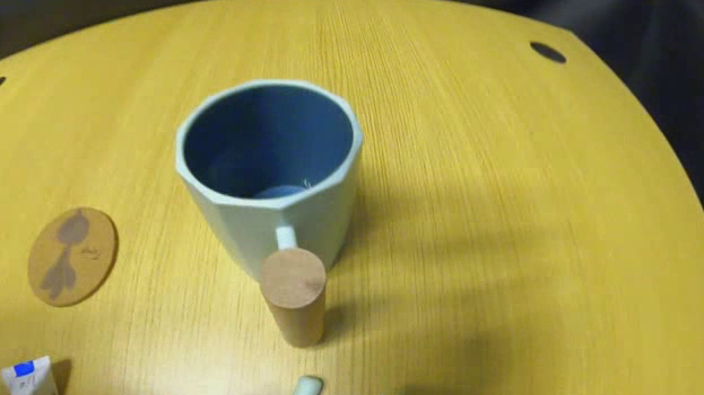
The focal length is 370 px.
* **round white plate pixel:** No round white plate visible
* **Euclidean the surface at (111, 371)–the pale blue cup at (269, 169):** 6 in
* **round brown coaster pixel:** (71, 255)
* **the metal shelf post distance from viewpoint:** No metal shelf post in this image
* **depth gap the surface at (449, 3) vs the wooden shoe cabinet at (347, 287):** No wooden shoe cabinet in view
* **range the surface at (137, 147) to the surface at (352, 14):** 12 in
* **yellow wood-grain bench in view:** YES
